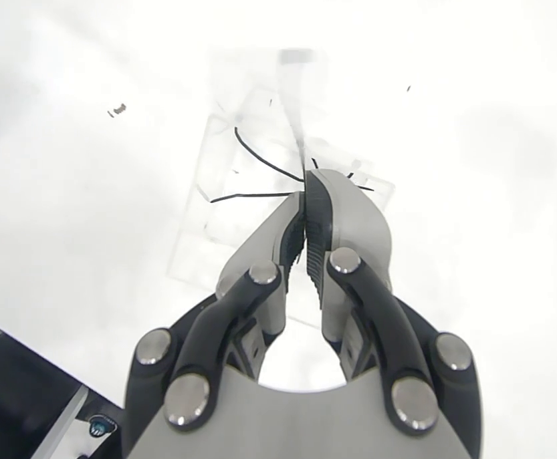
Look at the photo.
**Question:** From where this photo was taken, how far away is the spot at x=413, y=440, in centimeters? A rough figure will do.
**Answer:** 6

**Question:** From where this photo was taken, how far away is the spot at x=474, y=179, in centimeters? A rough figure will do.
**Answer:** 17

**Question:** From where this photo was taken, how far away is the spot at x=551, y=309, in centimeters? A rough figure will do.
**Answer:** 20

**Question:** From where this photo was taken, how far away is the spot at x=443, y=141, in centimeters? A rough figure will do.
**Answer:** 16

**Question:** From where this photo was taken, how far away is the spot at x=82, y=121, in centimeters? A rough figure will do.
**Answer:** 19

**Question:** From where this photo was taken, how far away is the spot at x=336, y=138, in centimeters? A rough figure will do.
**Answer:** 17

